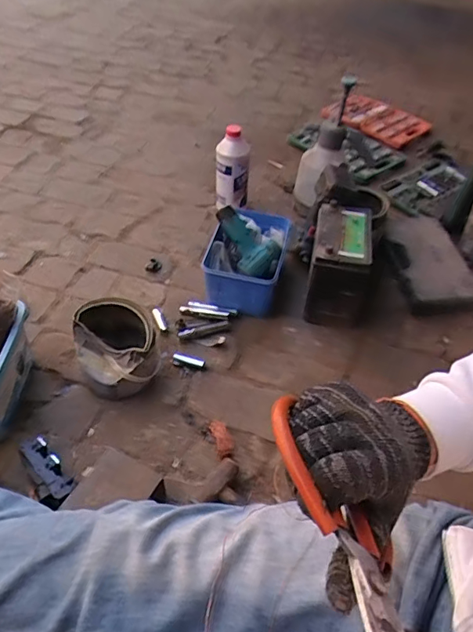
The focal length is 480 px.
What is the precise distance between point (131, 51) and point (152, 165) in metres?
0.521

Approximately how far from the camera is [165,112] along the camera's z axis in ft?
5.154

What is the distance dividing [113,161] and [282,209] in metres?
0.514

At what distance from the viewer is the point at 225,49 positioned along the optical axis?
5.075ft

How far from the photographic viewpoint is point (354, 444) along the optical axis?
0.275 metres

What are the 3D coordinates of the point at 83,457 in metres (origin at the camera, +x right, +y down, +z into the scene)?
(-0.281, 0.259, 0.872)

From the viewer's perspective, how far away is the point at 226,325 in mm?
1062

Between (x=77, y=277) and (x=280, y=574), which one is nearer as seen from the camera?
(x=280, y=574)

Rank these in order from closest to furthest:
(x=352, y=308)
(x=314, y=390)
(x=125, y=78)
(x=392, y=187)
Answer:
(x=314, y=390) < (x=352, y=308) < (x=125, y=78) < (x=392, y=187)

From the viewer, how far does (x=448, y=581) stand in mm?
443

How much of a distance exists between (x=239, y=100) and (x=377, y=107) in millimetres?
492

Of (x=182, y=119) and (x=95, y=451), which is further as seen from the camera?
(x=182, y=119)

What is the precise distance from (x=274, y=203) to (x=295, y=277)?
30.0 centimetres

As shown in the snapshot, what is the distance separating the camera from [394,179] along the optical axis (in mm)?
1687

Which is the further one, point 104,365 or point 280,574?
point 104,365

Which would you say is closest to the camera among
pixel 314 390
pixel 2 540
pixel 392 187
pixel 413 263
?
pixel 314 390

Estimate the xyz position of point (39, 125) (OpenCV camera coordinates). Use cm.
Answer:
(-61.5, -59.6, 148.6)

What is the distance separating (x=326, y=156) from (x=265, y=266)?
1.052ft

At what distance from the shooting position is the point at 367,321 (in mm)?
1110

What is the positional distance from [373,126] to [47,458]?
156.0 cm

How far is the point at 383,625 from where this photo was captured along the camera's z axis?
0.738 feet

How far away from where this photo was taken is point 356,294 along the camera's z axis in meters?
1.072

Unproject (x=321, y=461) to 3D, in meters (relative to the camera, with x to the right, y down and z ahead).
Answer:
(0.047, 0.081, 0.265)
